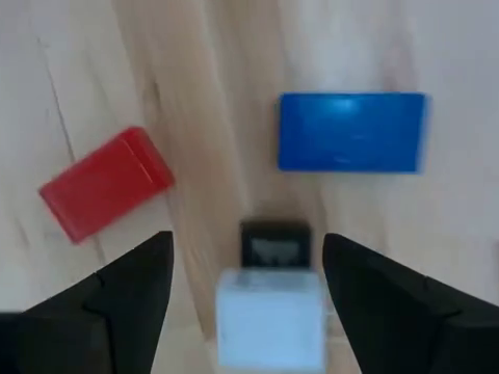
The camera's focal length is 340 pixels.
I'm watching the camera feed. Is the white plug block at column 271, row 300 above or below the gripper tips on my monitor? The white plug block at column 271, row 300 appears below the gripper tips in the image.
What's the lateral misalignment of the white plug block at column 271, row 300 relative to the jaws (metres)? 0.012 metres to the right, roughly.
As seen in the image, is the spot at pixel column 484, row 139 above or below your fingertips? In the image, the spot at pixel column 484, row 139 is above the fingertips.
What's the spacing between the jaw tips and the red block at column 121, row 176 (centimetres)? Around 8.3 centimetres, I'd say.
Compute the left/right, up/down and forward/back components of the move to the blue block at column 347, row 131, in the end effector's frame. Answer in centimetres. In the gripper's frame, the offset from the fingertips to the blue block at column 347, row 131 is 4.6 centimetres to the right, 2.8 centimetres up and 4.9 centimetres forward.
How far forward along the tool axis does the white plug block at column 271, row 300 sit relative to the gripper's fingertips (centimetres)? I'd say 1.8 centimetres.
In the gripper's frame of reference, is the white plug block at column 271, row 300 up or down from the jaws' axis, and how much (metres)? The up/down move of the end effector in its own frame that lines it up with the white plug block at column 271, row 300 is 0.036 metres down.
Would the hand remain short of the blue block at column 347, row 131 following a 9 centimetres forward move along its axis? no
